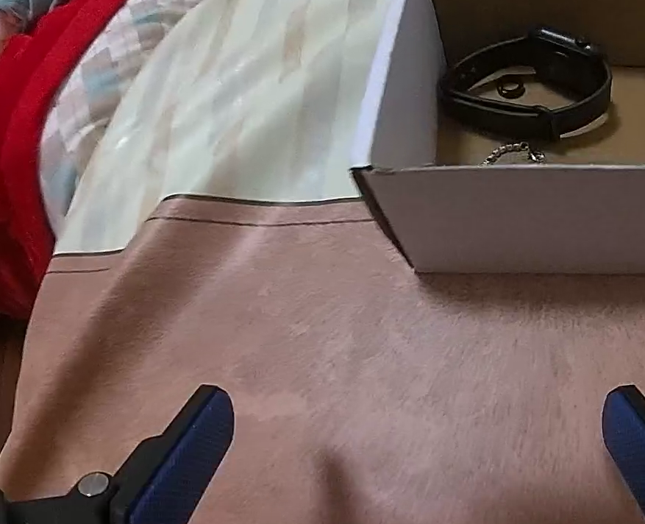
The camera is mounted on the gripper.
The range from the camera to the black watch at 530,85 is 19 centimetres.
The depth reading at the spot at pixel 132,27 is 36 centimetres.
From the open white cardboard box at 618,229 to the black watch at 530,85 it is 11 centimetres.
